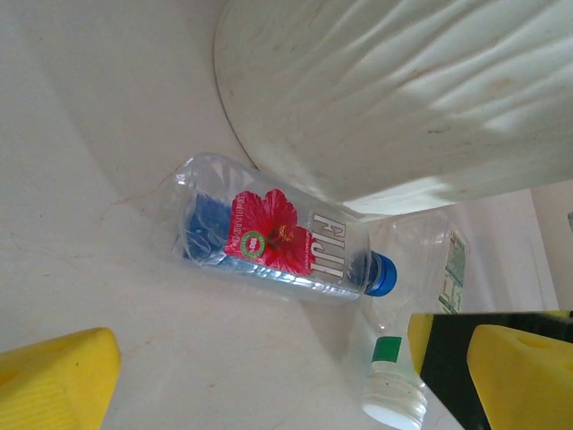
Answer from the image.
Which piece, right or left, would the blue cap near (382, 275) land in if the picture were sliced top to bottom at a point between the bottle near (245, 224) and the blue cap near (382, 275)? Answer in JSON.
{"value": "right"}
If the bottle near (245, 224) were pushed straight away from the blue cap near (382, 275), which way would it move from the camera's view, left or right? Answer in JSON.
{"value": "left"}
